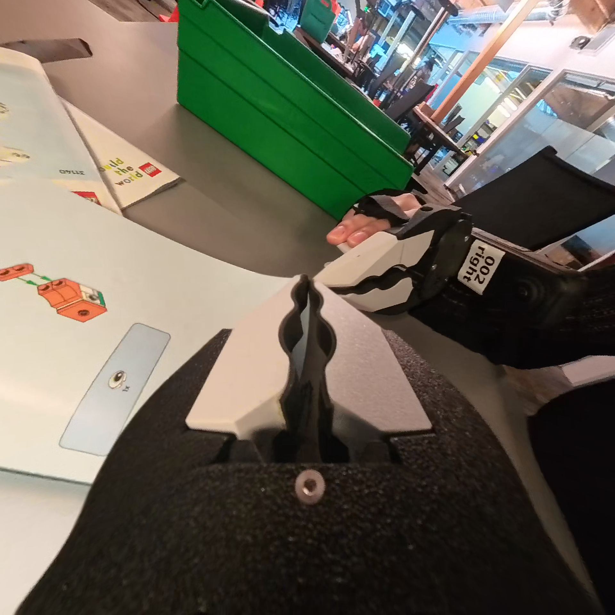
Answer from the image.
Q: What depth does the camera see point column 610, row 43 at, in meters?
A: 3.873 meters
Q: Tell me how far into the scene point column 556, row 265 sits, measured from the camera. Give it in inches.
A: 7.1 inches
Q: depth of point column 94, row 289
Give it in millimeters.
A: 127 millimeters
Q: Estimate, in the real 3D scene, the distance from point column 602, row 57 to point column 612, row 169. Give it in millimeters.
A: 2172 millimeters
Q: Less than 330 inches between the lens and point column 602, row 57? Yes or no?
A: Yes
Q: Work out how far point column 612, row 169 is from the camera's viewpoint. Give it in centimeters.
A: 331.0 centimeters
